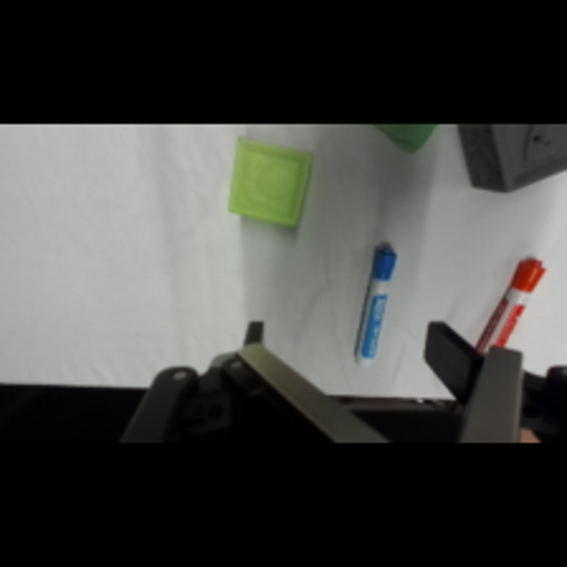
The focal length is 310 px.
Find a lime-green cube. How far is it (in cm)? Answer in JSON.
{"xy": [269, 180], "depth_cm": 22.8}
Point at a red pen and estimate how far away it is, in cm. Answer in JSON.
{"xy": [502, 322], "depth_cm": 29.6}
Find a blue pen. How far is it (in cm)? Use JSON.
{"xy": [386, 261], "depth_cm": 28.2}
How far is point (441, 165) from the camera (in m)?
0.26
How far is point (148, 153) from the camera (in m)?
0.28
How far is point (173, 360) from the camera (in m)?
0.35
